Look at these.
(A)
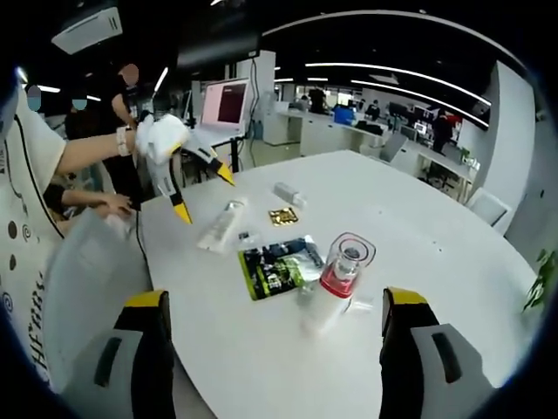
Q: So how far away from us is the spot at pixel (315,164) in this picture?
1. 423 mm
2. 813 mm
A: 2
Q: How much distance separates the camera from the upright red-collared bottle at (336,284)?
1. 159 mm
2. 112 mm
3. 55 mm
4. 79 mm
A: 1
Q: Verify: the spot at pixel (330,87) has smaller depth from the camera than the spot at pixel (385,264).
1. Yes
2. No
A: 2
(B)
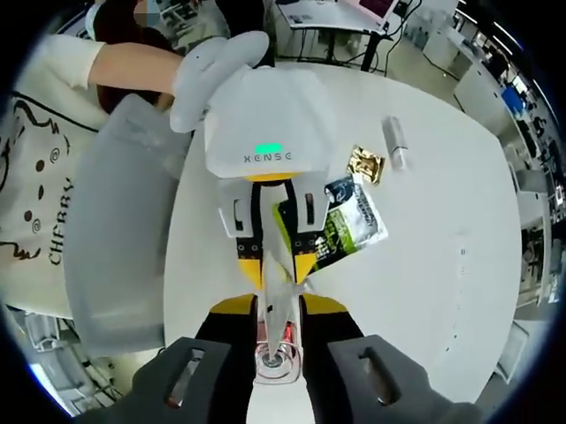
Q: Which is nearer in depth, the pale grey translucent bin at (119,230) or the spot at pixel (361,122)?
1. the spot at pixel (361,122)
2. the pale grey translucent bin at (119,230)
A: 2
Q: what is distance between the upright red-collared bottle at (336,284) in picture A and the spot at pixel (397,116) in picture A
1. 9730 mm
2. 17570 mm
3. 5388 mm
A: 3
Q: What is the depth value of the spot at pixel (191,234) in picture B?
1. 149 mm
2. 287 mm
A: 2
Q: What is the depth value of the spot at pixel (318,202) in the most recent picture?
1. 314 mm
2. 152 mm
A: 2
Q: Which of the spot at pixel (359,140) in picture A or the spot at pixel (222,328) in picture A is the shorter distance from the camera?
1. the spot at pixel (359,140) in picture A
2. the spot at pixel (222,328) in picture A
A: 2
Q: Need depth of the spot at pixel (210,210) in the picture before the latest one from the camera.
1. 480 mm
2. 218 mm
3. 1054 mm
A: 1
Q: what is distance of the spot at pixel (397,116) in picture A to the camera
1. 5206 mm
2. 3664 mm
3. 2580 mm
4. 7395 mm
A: 2
